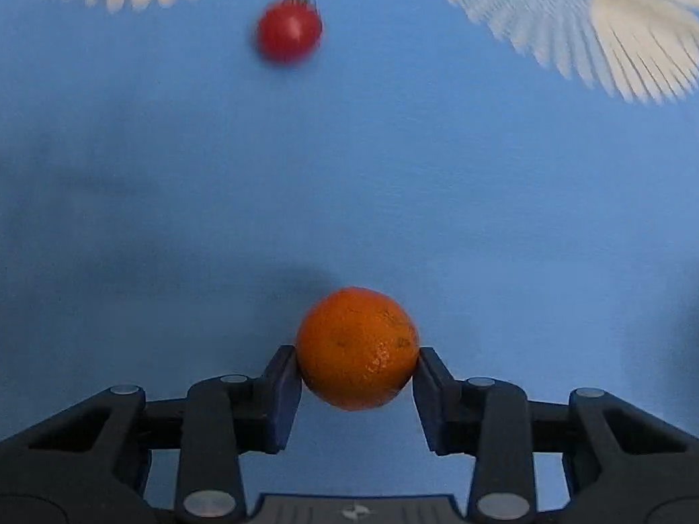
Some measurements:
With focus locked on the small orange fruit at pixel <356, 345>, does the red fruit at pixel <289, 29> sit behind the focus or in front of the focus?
behind the focus
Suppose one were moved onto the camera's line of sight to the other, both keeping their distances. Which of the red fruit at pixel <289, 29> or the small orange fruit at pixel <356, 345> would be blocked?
the red fruit
